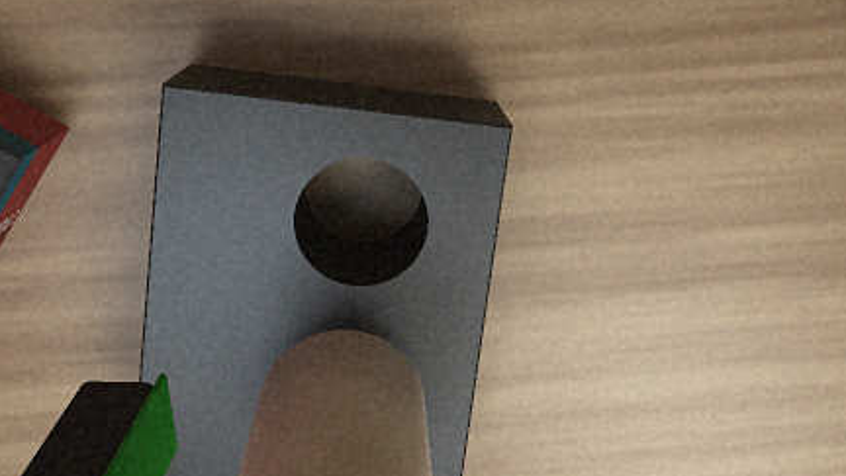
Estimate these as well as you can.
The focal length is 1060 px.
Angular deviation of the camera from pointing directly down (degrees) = 16 deg
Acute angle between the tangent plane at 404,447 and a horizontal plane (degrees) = 90 deg
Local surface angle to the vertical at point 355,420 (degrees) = 0 deg
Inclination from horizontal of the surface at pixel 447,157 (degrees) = 0 deg
